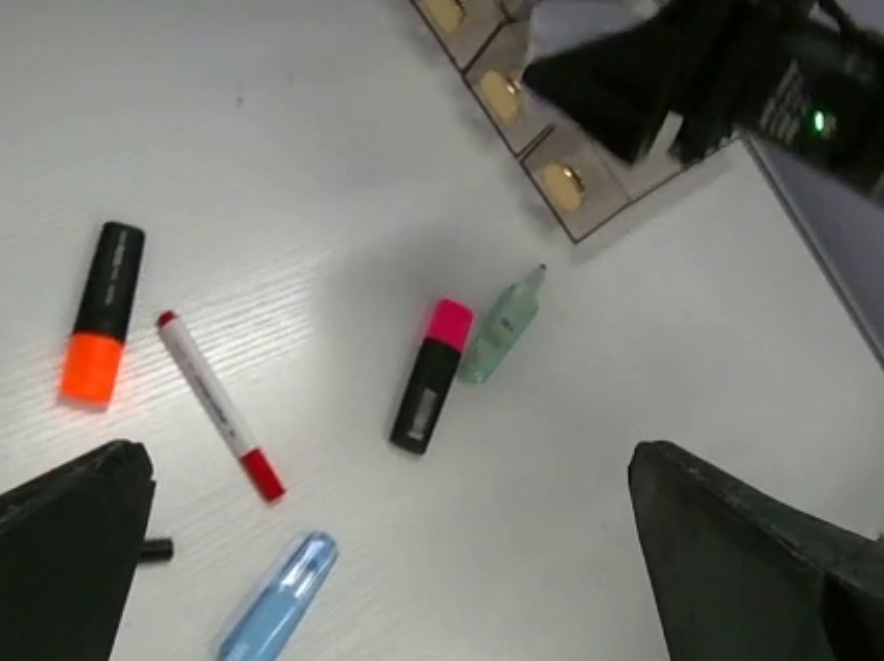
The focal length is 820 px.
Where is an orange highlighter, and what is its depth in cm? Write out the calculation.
Location: (96, 344)
Endpoints: (80, 309), (128, 321)
Span in the image = √((128 − 80)² + (321 − 309)²) = 49 px
Physical span ≈ 2.5 cm
Depth = focal length × physical span / span in the image = 820 × 2.5 / 49 = 41.8 cm
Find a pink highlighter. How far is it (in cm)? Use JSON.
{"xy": [452, 319], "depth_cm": 52.8}
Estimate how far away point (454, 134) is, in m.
0.603
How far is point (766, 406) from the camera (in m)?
0.654
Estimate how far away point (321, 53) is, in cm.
57.4
